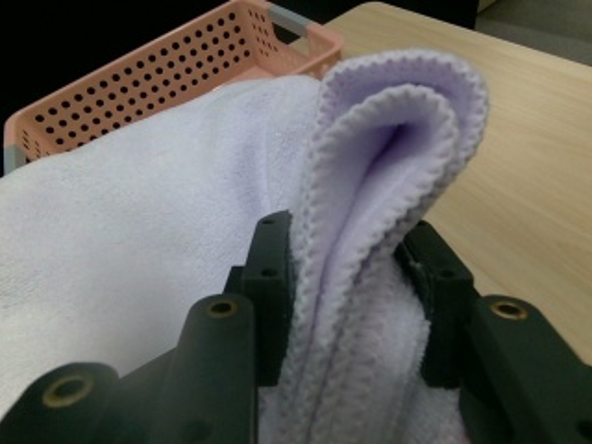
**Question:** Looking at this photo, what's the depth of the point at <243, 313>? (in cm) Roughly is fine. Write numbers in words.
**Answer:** Seven centimetres.

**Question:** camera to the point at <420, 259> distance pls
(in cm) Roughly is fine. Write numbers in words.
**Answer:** Nine centimetres.

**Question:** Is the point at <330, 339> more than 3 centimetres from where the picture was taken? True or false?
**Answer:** True.

